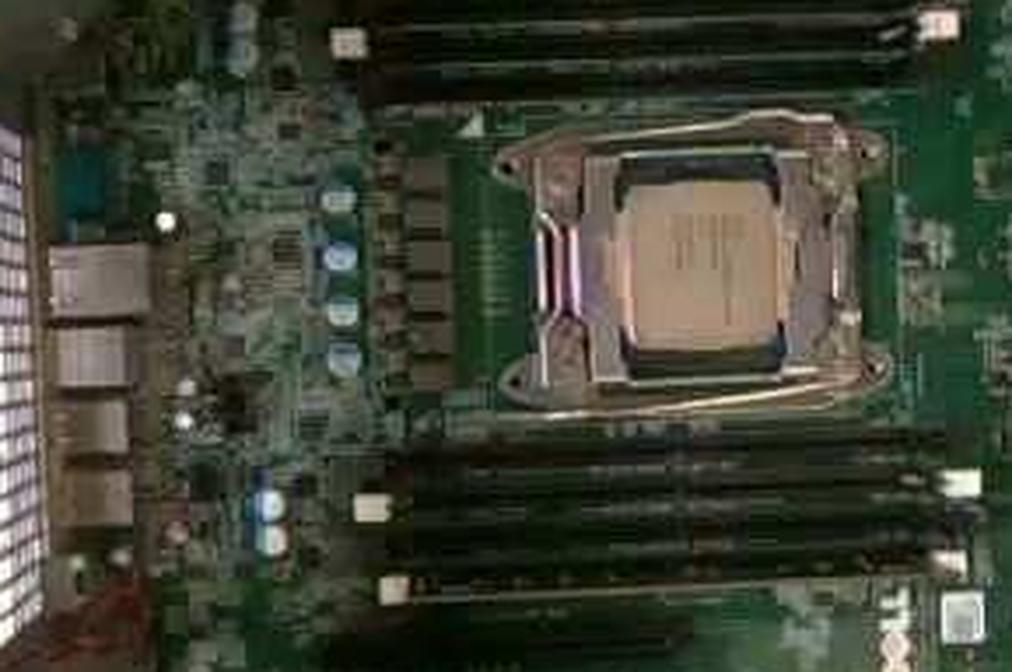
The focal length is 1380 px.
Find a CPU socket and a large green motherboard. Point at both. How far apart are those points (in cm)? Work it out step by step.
CPU socket: at (695, 246), depth ≈ 34.9 cm
Large green motherboard: at (884, 624), depth ≈ 35.8 cm
Offset across the image ≈ 11.1 cm
Depth offset = 35.8 − 34.9 = 0.9 cm
Distance = √(offset across the image² + depth offset²) = √(11.1² + 0.9²) = 11.1 cm
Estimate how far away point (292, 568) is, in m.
0.359
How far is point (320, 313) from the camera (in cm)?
35.7
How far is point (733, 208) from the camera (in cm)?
34.9
